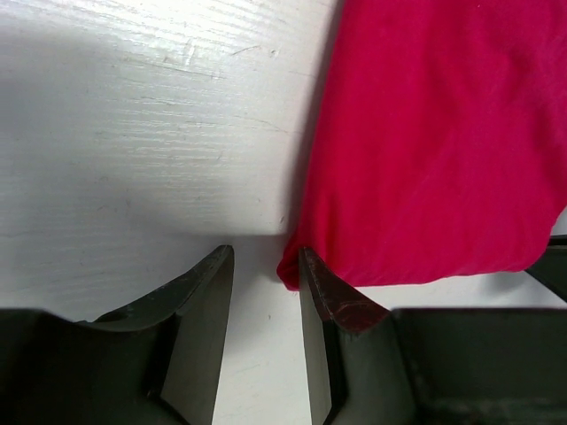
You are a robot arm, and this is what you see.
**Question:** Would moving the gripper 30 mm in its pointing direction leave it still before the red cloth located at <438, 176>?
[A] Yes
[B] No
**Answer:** [A]

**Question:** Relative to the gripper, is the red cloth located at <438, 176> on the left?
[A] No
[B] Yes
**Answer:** [A]

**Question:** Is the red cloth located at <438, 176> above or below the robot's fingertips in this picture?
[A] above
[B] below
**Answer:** [A]

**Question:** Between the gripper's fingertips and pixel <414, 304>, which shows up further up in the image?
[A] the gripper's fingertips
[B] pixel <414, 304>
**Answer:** [A]

